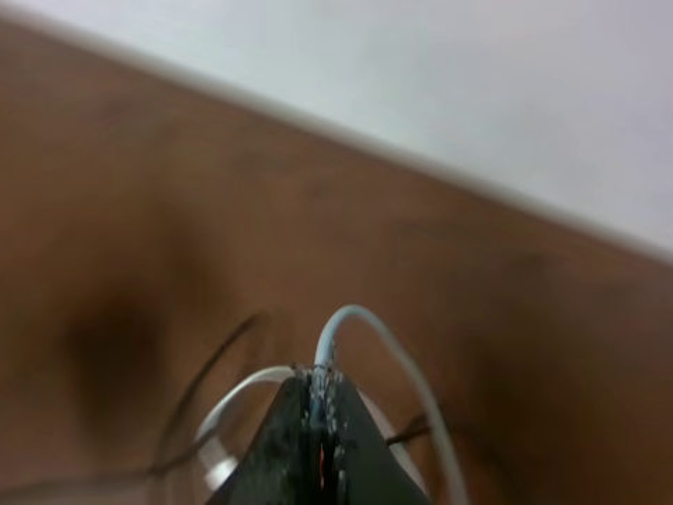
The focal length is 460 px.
(1) Work out how far the point at (604, 169) is from the camera's viewpoint.
Solution: Around 477 millimeters
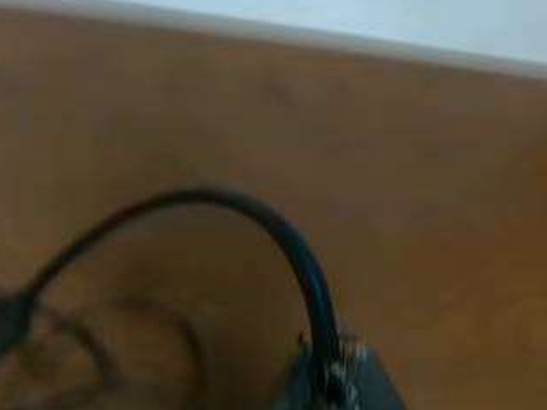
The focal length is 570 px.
(2) Work out how far the point at (416, 211) is from the camera's viewpoint.
Solution: Around 498 millimeters
